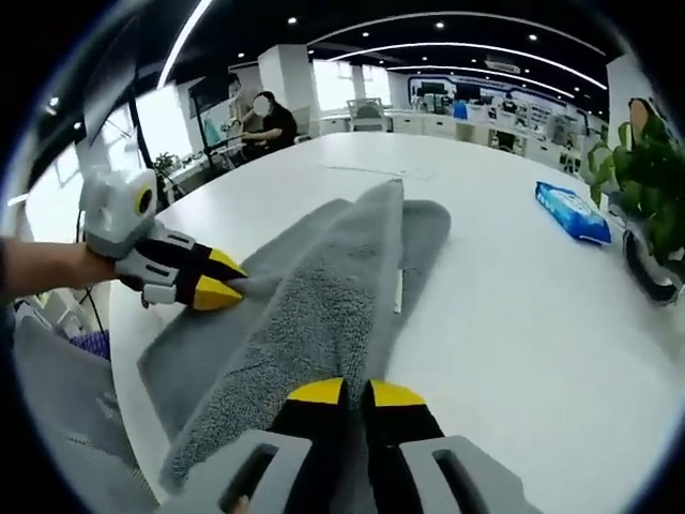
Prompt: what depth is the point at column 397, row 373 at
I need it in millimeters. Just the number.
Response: 139

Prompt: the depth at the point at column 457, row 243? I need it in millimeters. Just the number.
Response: 231

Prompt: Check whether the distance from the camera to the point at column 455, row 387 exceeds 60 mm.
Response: Yes

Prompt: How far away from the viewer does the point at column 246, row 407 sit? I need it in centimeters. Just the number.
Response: 9.7

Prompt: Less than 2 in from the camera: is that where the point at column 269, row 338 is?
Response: No

